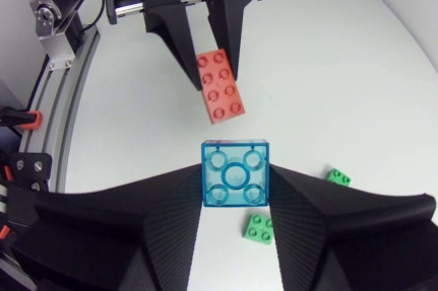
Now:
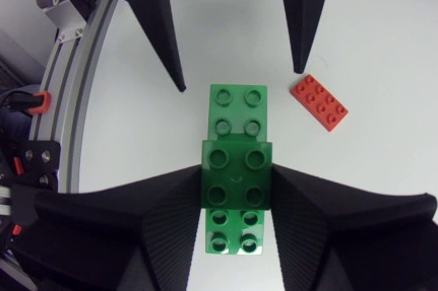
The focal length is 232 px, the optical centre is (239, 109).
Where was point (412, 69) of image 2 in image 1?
[346, 98]
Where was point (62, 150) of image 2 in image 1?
[53, 162]
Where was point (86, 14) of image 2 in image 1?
[75, 48]
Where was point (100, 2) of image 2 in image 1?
[86, 39]
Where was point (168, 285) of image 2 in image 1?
on the gripper
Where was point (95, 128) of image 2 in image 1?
[80, 147]
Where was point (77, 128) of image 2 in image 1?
[65, 145]
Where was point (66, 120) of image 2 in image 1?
[57, 136]
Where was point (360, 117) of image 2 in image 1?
[299, 137]
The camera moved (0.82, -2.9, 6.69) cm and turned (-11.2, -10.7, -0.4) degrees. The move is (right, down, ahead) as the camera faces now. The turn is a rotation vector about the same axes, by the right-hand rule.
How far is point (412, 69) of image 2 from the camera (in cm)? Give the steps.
In image 1: (346, 98)
Lens distortion: too large to triangulate
Depth ≈ 26.3 cm
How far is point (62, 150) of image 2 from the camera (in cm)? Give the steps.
In image 1: (53, 162)
Lens distortion: too large to triangulate
Depth ≈ 20.9 cm
